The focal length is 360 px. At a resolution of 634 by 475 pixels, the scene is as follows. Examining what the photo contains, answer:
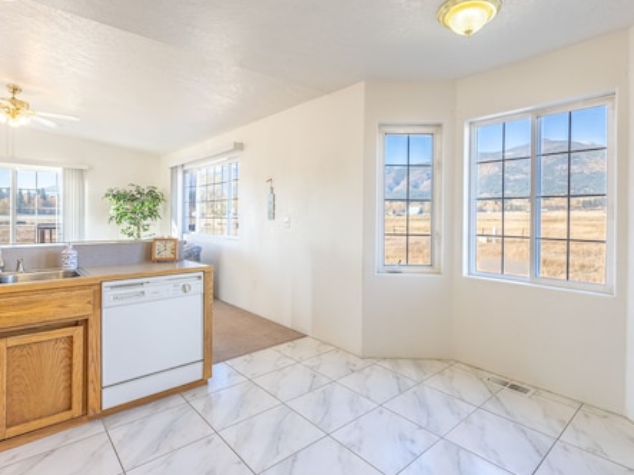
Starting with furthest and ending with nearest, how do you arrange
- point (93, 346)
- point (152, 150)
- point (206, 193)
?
point (152, 150), point (206, 193), point (93, 346)

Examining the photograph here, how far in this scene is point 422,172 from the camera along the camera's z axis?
10.1 feet

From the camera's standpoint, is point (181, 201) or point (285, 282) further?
point (181, 201)

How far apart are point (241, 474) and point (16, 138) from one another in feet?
22.5

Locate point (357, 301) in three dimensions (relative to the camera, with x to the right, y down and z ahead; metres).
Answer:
(0.37, 0.55, 3.18)

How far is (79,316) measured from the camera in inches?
88.5

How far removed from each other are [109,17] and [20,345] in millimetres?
1905

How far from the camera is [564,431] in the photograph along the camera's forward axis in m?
2.02

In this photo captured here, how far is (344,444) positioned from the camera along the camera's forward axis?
2006 mm

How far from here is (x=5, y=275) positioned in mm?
2339

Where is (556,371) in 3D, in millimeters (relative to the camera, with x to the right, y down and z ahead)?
(1670, 921, 2415)

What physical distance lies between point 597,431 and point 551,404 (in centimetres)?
31

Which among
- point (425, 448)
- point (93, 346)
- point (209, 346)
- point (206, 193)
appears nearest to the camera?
point (425, 448)

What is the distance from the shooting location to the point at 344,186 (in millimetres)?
3253

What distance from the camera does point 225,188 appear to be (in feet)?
17.7

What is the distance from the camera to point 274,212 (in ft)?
13.9

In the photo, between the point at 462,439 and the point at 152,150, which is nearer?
the point at 462,439

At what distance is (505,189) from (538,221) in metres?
0.34

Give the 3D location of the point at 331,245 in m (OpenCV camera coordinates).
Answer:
(0.16, 0.06, 3.43)

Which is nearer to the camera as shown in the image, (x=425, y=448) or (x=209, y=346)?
(x=425, y=448)

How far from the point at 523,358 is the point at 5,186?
7.71 meters

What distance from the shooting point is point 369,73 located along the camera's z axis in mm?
2821

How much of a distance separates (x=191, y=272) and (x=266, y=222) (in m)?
1.81
